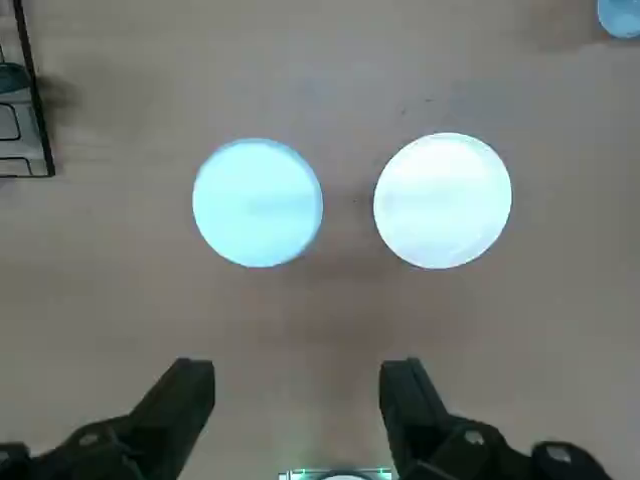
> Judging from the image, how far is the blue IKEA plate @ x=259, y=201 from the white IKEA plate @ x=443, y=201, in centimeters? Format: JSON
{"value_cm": 24.6}
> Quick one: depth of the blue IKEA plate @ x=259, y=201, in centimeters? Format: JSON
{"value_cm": 51.6}
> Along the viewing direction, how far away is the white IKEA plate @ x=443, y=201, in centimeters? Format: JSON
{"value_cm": 52.1}
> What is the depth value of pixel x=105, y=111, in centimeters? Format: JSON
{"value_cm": 51.8}
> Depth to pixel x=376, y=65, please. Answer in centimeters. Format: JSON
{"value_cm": 49.6}
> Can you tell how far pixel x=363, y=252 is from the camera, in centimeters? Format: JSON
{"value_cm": 56.3}
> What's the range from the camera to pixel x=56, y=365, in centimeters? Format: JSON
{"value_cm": 62.7}
